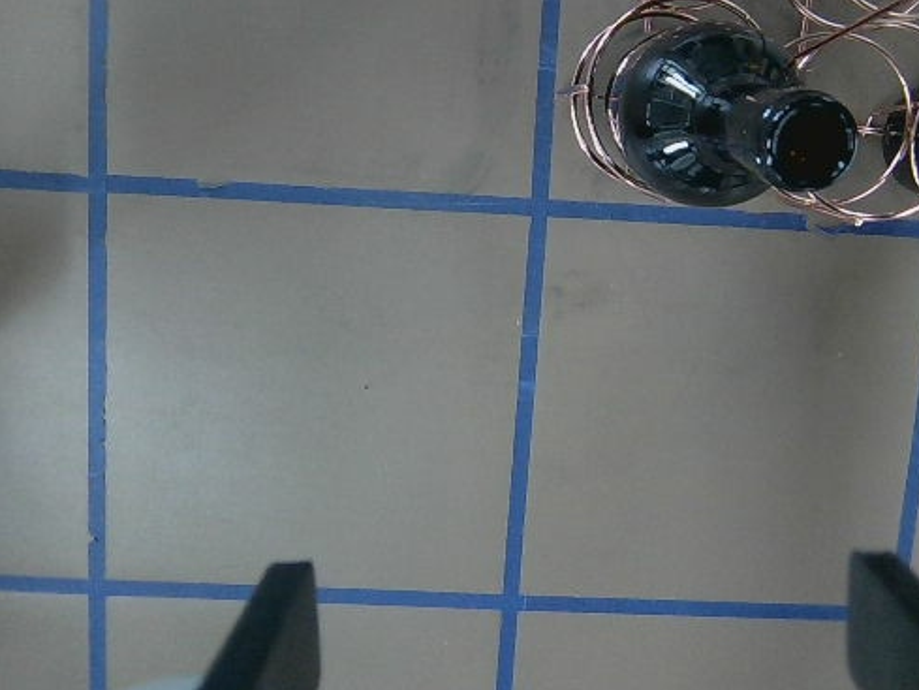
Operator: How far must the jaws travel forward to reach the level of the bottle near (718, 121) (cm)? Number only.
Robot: 14.7
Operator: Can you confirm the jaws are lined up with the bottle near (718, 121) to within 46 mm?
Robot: no
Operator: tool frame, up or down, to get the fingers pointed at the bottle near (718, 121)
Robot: up
